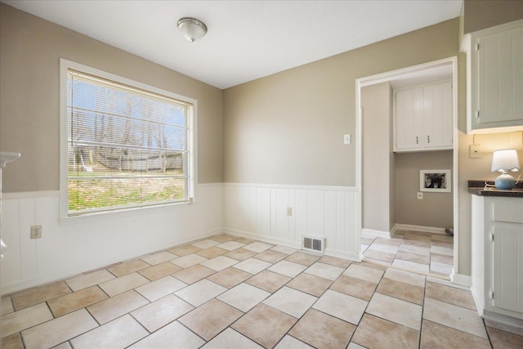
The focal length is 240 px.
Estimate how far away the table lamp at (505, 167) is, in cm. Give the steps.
Edge pixels: (505, 148), (505, 190)
Physical size ≈ 33.7 cm
Apparent size = 190 − 148 = 42 px
Depth = focal length × physical size / apparent size = 240 × 33.7 / 42 = 192.6 cm
